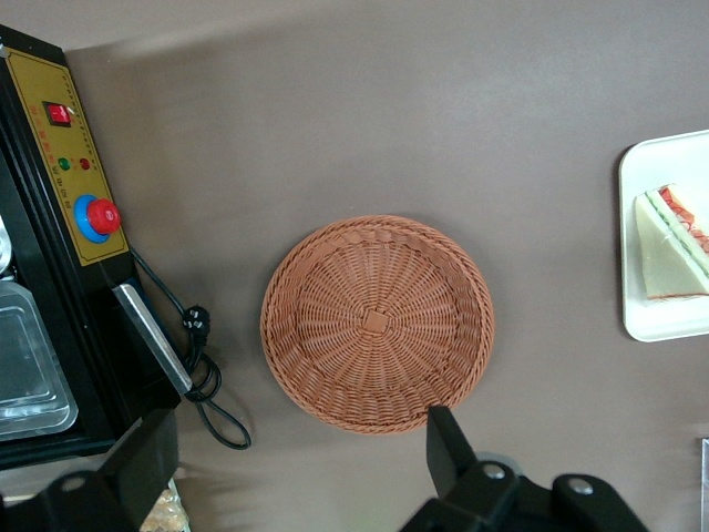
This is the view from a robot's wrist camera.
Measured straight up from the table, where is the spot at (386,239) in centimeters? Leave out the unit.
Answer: 2.1
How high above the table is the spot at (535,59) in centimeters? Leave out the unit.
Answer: 0.0
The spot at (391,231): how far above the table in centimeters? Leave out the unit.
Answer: 4.5
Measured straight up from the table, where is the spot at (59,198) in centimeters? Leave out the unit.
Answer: 11.1
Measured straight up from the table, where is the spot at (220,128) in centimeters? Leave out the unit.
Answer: 0.0
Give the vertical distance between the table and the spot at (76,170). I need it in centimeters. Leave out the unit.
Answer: 6.7
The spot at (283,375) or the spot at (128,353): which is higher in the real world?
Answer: spot at (128,353)
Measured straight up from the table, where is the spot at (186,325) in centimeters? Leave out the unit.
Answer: 2.0
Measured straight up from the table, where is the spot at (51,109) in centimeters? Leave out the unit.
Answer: 7.1
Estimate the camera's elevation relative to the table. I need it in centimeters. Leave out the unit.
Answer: 56.3
